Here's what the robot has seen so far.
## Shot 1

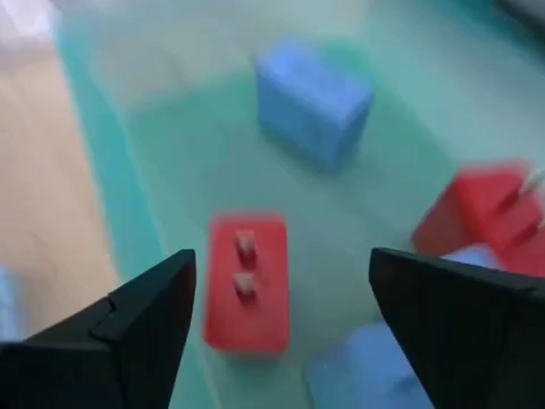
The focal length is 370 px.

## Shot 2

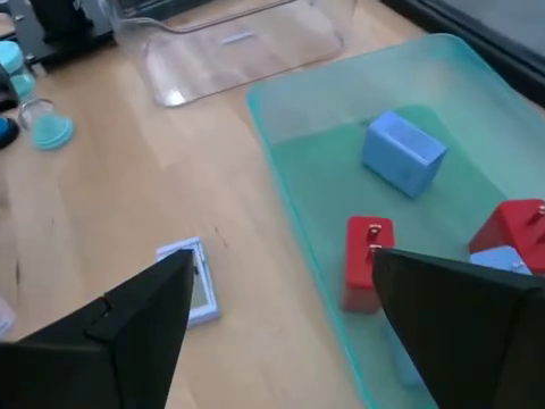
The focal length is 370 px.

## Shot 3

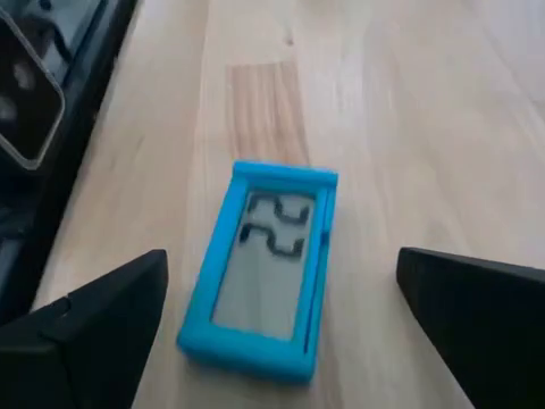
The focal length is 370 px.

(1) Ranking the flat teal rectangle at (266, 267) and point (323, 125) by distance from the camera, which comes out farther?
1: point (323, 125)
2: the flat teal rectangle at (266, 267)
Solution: 1
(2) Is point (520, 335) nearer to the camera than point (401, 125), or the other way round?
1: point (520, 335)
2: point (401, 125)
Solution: 1
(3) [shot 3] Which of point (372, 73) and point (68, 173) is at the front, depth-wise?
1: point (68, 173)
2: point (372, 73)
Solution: 1
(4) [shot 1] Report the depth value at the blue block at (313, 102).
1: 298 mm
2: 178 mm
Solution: 2
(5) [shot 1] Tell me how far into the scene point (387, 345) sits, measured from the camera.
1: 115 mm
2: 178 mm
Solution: 1
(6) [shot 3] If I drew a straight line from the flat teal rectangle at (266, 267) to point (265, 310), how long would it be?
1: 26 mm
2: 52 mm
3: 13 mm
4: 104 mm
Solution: 3
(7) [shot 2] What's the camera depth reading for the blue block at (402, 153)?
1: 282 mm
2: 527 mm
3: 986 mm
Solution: 1
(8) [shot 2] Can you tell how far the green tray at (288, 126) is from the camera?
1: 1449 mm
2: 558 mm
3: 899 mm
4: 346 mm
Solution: 4
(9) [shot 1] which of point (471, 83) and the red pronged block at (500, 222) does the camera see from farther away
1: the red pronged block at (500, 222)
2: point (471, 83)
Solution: 2
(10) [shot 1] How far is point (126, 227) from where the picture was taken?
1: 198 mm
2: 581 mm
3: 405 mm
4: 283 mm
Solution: 1
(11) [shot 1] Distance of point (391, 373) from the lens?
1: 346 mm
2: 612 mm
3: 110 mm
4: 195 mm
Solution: 3
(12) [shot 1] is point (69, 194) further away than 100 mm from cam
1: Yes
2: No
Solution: 1
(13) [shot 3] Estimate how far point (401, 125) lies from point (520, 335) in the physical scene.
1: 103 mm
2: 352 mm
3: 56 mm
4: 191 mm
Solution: 1
